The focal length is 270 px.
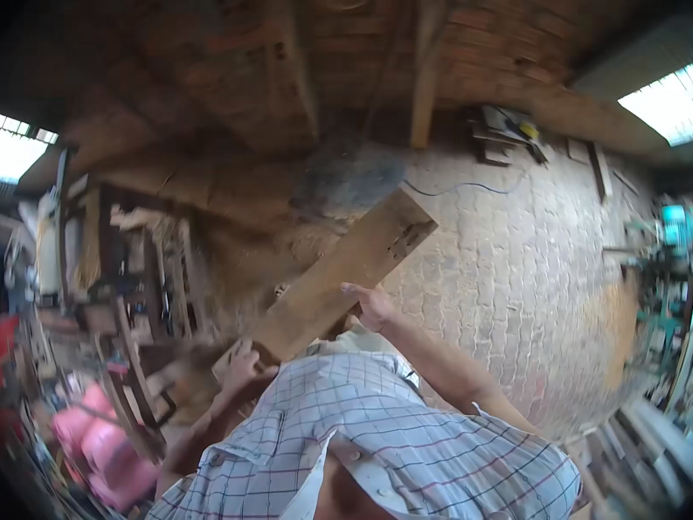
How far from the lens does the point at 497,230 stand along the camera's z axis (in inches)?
54.00

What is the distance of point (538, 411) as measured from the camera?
1475 millimetres

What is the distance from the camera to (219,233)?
135.6 centimetres

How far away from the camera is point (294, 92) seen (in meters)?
0.78

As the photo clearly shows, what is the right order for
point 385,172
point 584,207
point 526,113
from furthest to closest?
point 584,207, point 526,113, point 385,172

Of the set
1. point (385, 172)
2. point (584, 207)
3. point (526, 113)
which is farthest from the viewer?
point (584, 207)

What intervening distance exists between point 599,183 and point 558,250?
0.77 metres

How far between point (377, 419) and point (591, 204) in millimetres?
2218

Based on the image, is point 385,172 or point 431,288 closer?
point 385,172

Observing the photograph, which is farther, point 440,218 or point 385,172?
point 440,218

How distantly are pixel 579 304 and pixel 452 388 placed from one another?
183.9 cm

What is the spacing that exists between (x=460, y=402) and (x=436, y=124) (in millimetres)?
1305

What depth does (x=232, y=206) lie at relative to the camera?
4.317 ft

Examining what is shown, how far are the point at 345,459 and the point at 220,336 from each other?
4.494 ft

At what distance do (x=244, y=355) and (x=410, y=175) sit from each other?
1.22 m

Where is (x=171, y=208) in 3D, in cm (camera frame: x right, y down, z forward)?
(-89.3, -25.4, 112.8)

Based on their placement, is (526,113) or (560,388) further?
(560,388)

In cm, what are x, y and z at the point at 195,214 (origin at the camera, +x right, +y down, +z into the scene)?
(-87.8, -25.6, 136.1)

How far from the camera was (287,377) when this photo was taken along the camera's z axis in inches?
16.49

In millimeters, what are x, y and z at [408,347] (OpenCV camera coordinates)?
(116, 165, 472)

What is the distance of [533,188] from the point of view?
1361mm

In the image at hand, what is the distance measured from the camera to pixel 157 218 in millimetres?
1133

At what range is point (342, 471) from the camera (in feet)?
0.64
